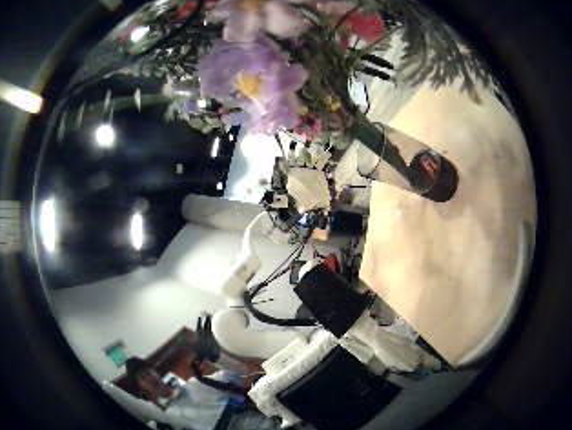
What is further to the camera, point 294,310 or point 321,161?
point 294,310

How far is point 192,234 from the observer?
255.4 centimetres

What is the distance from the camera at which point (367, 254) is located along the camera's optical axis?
62.1 cm

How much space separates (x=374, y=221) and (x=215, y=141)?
12.725ft

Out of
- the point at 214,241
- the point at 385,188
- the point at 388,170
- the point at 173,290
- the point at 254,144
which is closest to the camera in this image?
the point at 388,170

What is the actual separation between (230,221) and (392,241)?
255.3 cm

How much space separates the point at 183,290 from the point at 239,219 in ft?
5.135

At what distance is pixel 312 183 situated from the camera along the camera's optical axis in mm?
325

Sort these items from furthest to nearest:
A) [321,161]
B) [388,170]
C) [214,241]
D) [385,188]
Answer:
[214,241]
[385,188]
[321,161]
[388,170]

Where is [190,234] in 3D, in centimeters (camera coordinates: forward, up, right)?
(254.9, -41.9, -204.1)

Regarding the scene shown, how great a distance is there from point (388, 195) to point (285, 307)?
1.973 metres

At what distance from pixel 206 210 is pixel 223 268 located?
125.4 centimetres

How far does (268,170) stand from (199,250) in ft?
10.057

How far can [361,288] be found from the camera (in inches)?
65.63

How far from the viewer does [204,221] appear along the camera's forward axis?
8.362ft

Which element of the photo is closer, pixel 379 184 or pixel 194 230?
pixel 379 184

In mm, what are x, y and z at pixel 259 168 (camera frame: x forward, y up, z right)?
(4226, 1492, -847)

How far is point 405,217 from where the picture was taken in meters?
0.389

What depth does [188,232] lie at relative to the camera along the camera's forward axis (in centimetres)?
257.8

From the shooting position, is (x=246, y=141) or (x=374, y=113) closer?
(x=374, y=113)

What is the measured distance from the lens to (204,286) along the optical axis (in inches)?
68.42

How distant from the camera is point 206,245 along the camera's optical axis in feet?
7.827

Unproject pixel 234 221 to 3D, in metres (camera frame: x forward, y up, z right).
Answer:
(2.521, -0.125, -0.990)
